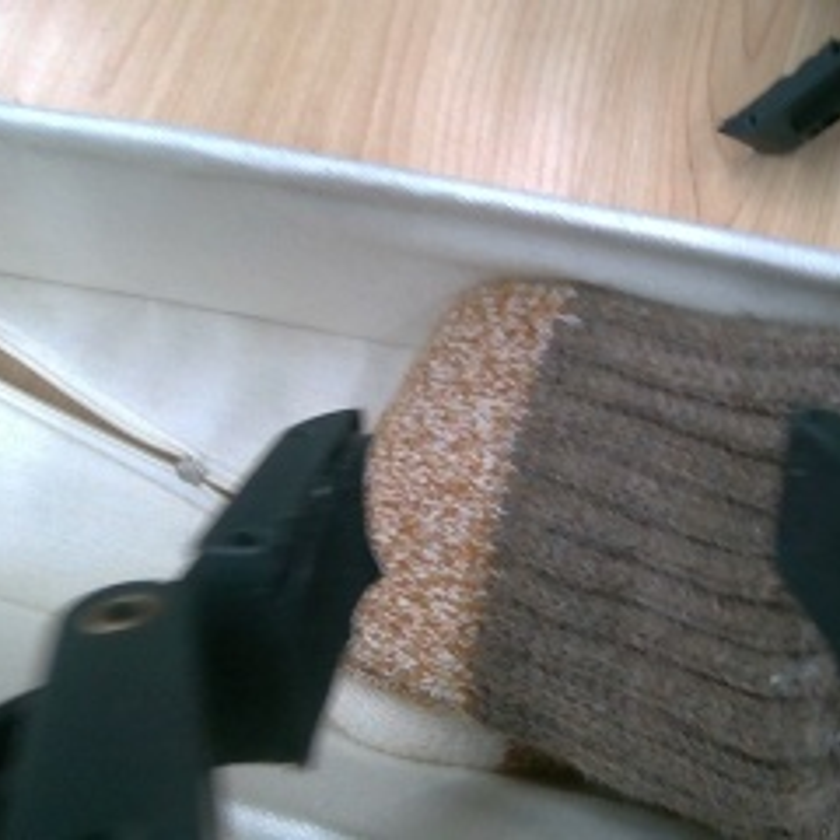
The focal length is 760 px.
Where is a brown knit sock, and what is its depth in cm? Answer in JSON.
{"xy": [582, 617], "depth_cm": 13.8}
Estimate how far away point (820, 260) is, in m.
0.119
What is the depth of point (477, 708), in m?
0.142
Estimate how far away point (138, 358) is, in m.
0.225
